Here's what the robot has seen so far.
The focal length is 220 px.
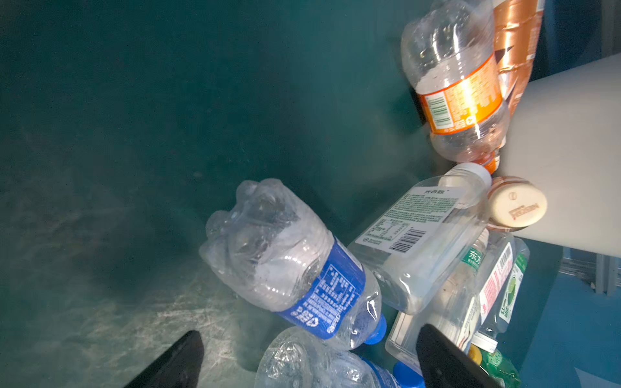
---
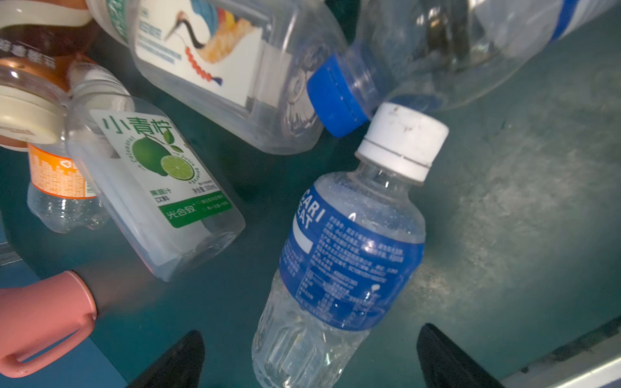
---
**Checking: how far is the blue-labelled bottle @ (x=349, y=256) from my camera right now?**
8.9 cm

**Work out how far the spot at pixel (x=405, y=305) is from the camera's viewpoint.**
14.7 cm

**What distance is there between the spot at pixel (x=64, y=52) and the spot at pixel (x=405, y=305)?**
26.5 cm

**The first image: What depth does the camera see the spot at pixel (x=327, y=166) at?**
17.4 cm

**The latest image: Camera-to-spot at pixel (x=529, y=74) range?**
9.7 cm

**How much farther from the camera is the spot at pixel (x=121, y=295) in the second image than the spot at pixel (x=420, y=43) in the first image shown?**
15.9 cm

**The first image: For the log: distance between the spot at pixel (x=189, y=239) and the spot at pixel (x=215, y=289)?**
3.5 cm

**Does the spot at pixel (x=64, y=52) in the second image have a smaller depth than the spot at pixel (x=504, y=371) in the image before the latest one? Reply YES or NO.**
YES

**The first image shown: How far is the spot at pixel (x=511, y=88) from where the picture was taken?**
20.9 cm

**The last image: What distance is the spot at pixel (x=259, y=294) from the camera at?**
20.1 cm

